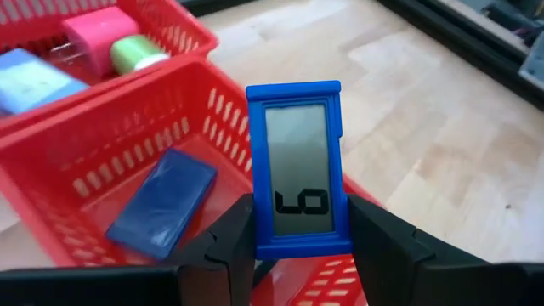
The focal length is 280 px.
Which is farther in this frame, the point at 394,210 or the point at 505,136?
the point at 505,136

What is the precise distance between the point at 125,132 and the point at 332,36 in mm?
253

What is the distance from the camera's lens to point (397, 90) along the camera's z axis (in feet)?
0.937

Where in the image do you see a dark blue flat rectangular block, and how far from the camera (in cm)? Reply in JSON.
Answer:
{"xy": [163, 202], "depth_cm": 14.9}

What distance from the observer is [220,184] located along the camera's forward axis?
0.182 meters

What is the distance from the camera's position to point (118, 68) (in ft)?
0.637

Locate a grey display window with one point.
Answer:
(299,166)

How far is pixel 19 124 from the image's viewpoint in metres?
0.117

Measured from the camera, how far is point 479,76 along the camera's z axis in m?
0.339

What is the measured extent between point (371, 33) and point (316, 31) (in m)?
0.075

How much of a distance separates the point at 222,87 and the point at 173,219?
7.9 centimetres

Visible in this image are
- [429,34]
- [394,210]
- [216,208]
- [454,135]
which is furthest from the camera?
[429,34]

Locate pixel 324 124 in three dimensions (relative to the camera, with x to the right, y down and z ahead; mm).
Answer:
(18, -11, 99)

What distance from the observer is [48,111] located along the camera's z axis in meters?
0.123

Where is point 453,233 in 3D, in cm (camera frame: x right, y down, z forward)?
(13.4, 5.8, 20.4)

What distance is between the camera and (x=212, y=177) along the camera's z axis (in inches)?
6.57

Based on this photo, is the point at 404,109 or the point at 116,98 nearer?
the point at 116,98

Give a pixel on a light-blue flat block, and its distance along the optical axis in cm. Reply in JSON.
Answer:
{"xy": [31, 78], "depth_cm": 16.3}

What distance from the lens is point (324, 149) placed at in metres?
0.098

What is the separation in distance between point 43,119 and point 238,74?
0.154 m
